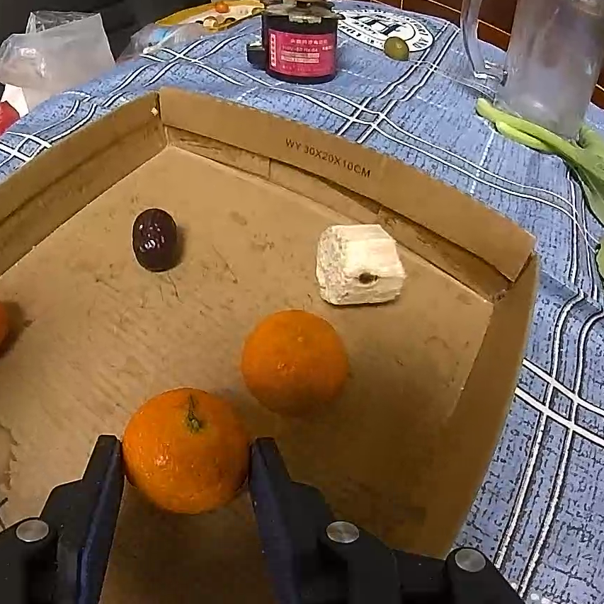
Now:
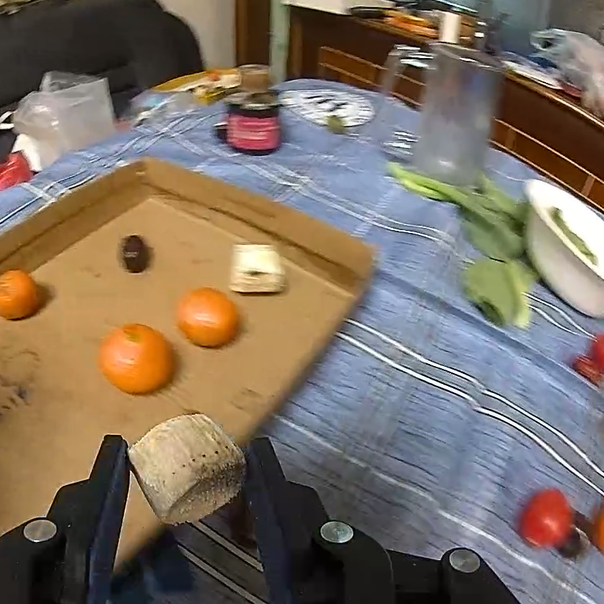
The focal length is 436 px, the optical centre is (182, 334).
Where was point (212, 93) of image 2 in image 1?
[222, 24]
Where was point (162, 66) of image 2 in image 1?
[163, 0]
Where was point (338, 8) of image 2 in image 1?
out of view
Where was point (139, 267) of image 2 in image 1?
[167, 261]
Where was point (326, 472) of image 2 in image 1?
out of view
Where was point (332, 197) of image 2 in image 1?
[422, 143]
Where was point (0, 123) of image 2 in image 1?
out of view
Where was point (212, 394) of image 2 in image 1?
hidden
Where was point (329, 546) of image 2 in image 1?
on the gripper
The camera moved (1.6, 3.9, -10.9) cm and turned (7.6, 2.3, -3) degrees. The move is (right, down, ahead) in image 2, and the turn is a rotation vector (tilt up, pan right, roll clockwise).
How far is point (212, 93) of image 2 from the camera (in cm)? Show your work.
Same point in image 1: (222, 24)
Lens distortion: too large to triangulate
Depth ≈ 102.2 cm
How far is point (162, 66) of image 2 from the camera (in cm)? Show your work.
Same point in image 1: (163, 0)
Lens distortion: too large to triangulate
Depth ≈ 110.9 cm
